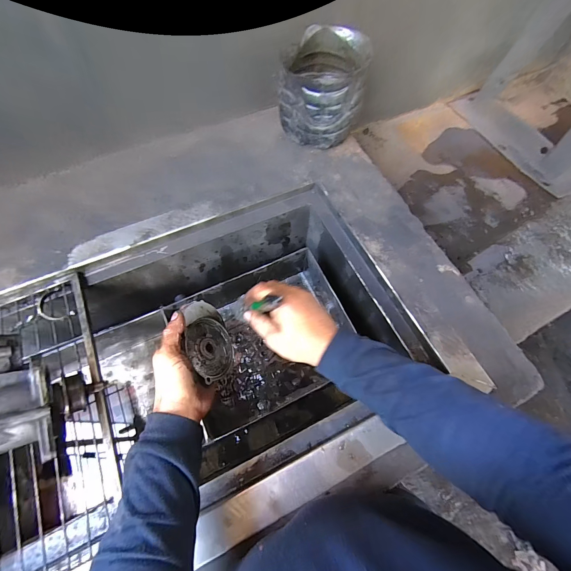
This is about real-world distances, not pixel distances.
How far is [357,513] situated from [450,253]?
61.1 centimetres

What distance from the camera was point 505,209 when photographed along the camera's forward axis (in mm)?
768

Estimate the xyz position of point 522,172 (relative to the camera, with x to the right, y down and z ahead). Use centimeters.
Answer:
(65.1, -31.2, 81.6)

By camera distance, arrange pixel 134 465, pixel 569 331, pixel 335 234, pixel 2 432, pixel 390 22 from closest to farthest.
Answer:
pixel 134 465, pixel 2 432, pixel 335 234, pixel 390 22, pixel 569 331

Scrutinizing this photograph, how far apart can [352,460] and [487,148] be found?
90.5 cm

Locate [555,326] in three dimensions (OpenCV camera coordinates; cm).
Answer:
(119.8, 18.2, 131.6)

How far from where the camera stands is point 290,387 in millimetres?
632

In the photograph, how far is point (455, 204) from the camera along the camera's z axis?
767 millimetres

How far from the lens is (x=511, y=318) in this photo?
65.0cm

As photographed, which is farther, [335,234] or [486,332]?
[335,234]

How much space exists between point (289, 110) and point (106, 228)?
1.402 feet

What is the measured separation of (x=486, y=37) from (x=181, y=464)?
1160 mm

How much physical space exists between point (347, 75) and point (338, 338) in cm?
46.1

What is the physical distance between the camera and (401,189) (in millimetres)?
794

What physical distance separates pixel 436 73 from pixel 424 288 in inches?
28.95

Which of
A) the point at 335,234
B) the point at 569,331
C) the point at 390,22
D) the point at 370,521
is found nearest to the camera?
the point at 370,521

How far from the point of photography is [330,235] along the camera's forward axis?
0.609 metres

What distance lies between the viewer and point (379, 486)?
1.310 feet

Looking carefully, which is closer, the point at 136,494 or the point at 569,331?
the point at 136,494

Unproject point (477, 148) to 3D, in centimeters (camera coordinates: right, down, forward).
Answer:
(54.6, -39.1, 84.7)

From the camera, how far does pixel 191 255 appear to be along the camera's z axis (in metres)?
0.608

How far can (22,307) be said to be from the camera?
523 mm

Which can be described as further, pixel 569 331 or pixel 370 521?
pixel 569 331
